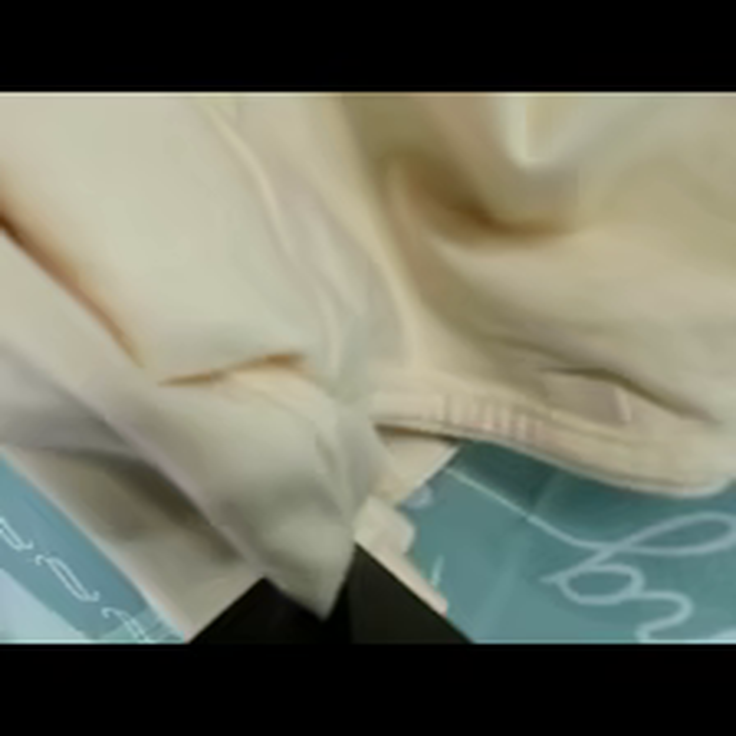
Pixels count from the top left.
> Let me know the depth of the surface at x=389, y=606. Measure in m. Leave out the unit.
0.146
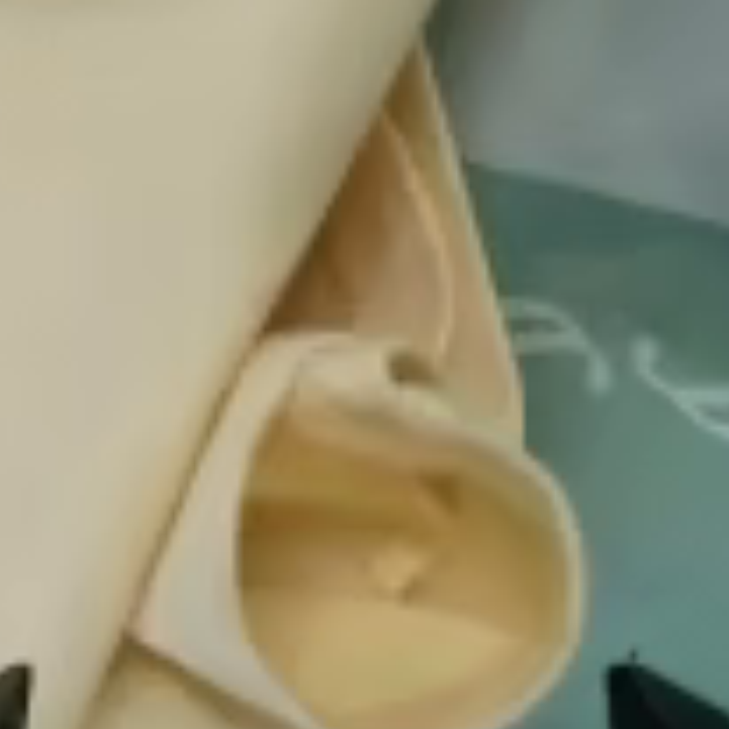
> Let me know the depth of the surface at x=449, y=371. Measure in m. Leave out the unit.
0.210
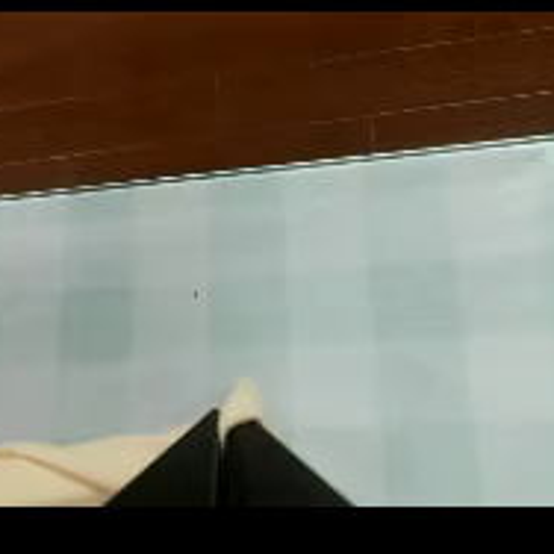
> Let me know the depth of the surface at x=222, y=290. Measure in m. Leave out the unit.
0.340
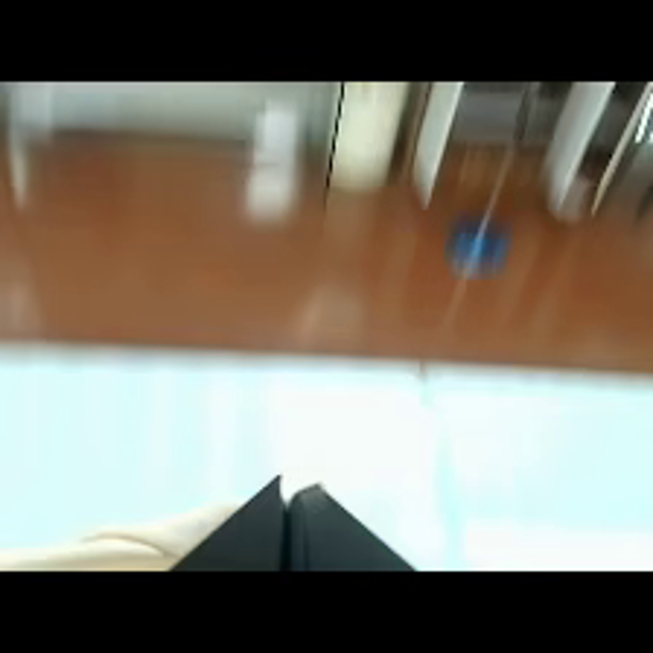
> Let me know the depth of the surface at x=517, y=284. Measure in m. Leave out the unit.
1.013
